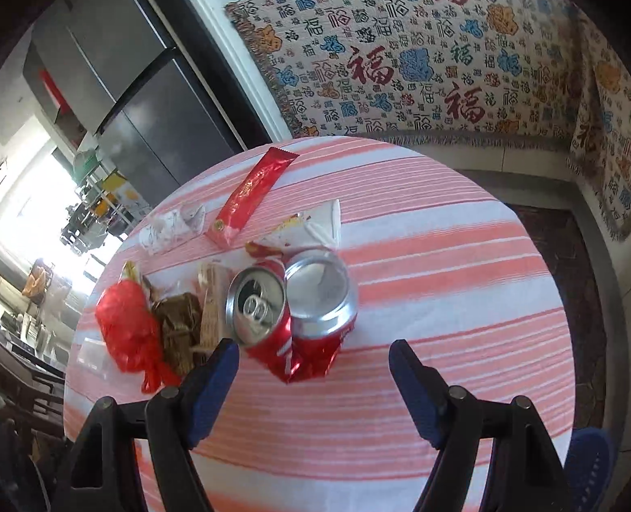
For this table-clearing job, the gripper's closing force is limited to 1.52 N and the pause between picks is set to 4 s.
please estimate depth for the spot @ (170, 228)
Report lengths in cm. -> 25.1 centimeters
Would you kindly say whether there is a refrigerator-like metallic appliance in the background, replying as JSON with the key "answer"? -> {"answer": "yes"}
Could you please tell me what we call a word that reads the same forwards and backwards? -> Such a word is called a palindrome.
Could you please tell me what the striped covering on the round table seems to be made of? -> It seems to be made of fabric.
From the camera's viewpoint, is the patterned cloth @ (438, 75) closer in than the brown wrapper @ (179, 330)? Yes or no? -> no
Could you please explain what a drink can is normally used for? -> A drink can is normally used to hold a beverage.
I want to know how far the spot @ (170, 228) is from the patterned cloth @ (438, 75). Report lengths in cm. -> 67.5 centimeters
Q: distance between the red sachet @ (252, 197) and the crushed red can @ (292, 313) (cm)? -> 14.8 centimeters
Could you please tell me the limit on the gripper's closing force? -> The gripper's closing force is limited to 1.52 N.
